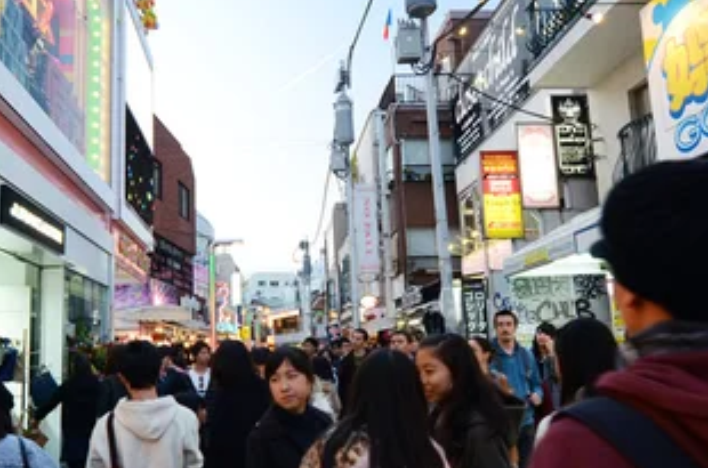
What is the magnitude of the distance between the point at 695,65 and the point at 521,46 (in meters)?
7.31

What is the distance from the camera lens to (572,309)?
1452 centimetres

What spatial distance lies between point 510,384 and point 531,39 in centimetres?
860

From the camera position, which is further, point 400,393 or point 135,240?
point 135,240

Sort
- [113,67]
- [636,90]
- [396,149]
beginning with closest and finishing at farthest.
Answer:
[636,90] → [113,67] → [396,149]

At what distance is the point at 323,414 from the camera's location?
4073 mm

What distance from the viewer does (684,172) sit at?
1.25 meters

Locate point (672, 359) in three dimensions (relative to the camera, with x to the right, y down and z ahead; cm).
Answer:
(49, 20, 113)

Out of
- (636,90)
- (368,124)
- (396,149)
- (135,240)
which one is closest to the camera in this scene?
(636,90)

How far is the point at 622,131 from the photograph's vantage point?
12.2m

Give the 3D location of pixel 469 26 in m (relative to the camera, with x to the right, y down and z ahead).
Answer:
(4.58, -8.39, 28.85)

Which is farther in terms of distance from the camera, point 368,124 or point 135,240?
point 368,124

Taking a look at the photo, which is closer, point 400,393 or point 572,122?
point 400,393

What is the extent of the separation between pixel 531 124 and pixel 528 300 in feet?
11.9

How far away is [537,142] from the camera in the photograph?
13.6 meters

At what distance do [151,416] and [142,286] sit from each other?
23312mm

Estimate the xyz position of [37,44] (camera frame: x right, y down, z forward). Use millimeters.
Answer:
(-4803, -2869, 10236)

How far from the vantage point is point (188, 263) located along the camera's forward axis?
36659 millimetres

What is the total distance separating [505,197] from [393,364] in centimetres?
1206

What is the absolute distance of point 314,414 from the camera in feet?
13.1

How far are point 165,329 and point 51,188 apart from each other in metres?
16.4

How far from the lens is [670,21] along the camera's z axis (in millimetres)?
9018

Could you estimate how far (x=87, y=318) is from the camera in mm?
13403
